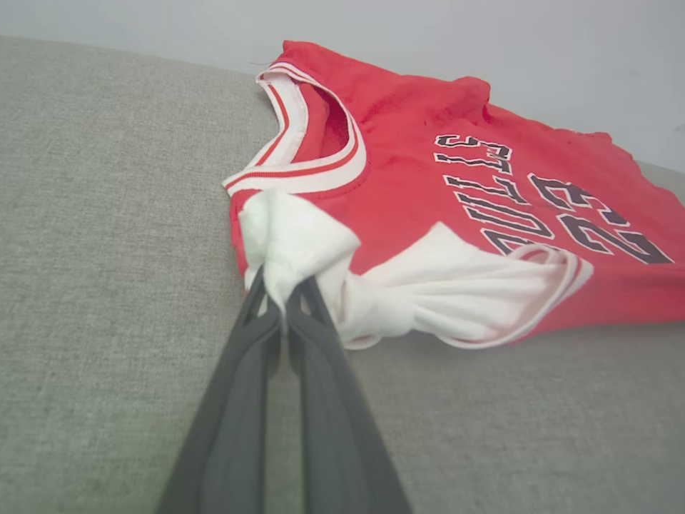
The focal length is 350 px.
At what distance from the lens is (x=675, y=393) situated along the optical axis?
195mm

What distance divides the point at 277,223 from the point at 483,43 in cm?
53.7

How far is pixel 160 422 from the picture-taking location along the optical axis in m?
0.110

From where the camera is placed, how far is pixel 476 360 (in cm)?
16.7

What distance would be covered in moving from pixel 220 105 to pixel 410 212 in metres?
0.159

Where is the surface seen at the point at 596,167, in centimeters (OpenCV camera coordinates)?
(23.8, -8.5, 35.2)

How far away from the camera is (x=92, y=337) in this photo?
11.8cm

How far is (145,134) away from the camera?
19.8cm

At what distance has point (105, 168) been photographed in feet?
0.558

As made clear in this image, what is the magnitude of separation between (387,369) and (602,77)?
25.39 inches

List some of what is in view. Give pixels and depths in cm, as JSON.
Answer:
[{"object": "bunched white sleeve", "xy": [291, 242], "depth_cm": 8.3}]

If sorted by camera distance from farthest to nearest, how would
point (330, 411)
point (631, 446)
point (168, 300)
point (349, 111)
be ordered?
point (349, 111) → point (631, 446) → point (168, 300) → point (330, 411)

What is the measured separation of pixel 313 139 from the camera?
0.755 ft

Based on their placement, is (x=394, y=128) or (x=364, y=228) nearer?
(x=364, y=228)

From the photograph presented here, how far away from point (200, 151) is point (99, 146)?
0.056m

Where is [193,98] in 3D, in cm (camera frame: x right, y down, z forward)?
(-11.0, -11.7, 24.2)

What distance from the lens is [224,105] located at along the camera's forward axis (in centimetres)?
24.7
